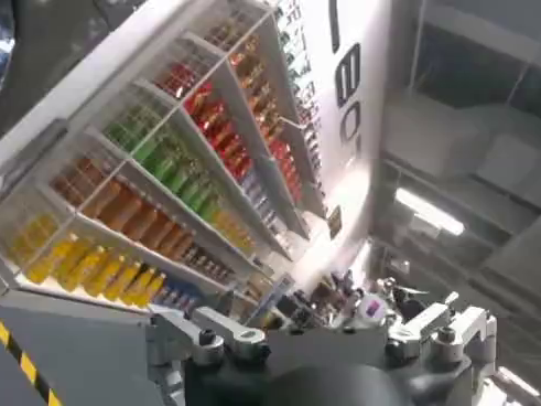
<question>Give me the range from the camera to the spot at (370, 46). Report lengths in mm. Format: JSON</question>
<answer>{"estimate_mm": 3274}</answer>
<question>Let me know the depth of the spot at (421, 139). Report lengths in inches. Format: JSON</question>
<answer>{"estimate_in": 185.6}</answer>
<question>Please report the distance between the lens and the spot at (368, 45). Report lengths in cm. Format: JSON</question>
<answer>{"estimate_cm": 322.4}</answer>
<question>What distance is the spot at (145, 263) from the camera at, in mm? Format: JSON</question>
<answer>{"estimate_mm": 2109}</answer>
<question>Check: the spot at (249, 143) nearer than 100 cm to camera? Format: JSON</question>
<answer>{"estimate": false}</answer>
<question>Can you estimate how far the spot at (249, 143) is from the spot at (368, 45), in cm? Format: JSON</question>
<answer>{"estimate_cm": 172.4}</answer>
